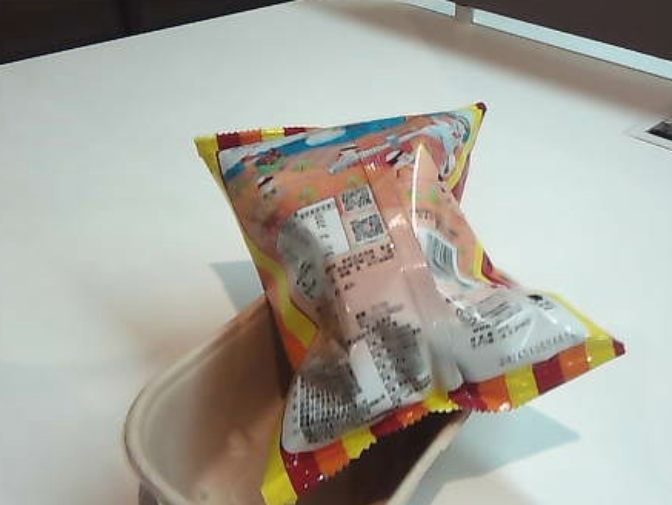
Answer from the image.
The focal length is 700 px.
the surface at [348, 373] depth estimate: 24.3 cm.
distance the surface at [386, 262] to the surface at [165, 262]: 22.0 cm.
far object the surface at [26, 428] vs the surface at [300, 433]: The surface at [26, 428].
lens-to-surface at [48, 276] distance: 42.2 cm.
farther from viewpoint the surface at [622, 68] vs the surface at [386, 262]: The surface at [622, 68].
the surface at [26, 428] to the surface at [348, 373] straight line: 16.8 cm.
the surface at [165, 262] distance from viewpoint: 43.3 cm.
